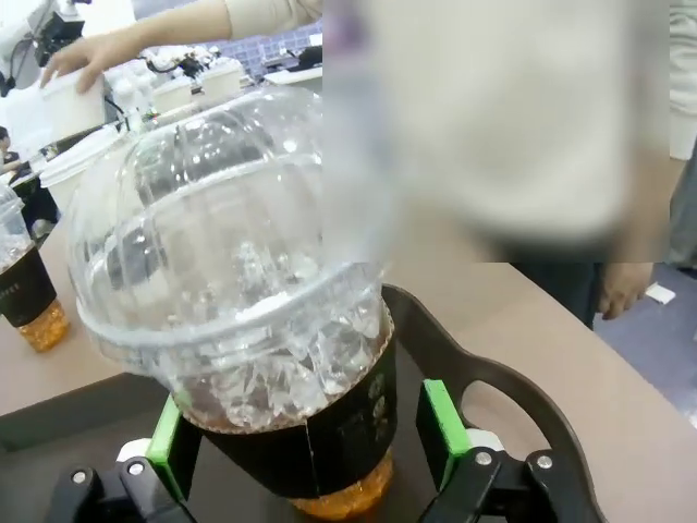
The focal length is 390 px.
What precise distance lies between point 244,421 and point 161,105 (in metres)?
0.803

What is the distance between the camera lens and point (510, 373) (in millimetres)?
182

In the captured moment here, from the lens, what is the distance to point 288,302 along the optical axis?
81 mm

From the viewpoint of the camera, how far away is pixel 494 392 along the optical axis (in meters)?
0.209

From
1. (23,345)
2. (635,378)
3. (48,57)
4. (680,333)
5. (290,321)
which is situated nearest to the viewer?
(290,321)

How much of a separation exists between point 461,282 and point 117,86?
252.1 cm

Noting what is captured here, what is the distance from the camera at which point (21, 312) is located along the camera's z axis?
0.288 metres

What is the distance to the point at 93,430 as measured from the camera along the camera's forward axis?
0.230 m

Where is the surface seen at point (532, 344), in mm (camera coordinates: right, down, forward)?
(120, 48, 238)

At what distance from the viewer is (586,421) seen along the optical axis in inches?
7.19

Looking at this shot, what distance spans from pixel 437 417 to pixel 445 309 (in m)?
0.180

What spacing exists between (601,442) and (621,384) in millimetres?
46

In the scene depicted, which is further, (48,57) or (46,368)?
(48,57)

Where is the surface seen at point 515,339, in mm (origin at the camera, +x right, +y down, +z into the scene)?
(111, 45, 245)

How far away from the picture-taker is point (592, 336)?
0.229 m

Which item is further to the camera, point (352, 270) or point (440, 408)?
point (440, 408)

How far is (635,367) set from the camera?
1.106 meters

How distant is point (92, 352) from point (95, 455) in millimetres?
129

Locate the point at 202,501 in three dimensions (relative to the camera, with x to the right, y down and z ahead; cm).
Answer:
(-8.1, 12.7, 18.2)

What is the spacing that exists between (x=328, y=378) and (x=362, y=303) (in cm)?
1.9

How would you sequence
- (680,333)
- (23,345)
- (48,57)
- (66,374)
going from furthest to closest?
(680,333)
(48,57)
(23,345)
(66,374)

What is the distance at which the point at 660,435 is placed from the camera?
0.518ft
